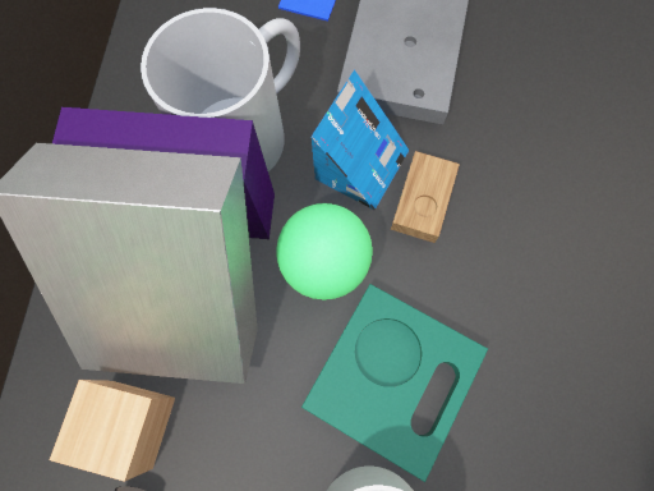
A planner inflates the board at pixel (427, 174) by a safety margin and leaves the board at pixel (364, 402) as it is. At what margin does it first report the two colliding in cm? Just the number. 4.9
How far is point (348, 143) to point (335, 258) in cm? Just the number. 9.2
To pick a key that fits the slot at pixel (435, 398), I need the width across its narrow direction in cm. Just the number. 1.7
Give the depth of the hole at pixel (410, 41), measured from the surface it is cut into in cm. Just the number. 0.6
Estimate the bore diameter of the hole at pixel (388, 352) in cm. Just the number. 4.7
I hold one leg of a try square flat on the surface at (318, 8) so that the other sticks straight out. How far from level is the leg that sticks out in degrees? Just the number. 90
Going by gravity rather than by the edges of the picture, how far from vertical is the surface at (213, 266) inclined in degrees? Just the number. 31
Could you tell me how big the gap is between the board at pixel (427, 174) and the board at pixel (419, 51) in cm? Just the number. 3.7
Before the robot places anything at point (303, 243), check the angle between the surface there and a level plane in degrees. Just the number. 24
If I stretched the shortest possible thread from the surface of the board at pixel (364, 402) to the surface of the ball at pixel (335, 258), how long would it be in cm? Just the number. 1.0
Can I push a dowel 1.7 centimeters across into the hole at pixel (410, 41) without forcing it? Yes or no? No
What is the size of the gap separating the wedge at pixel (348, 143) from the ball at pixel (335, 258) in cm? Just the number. 2.4
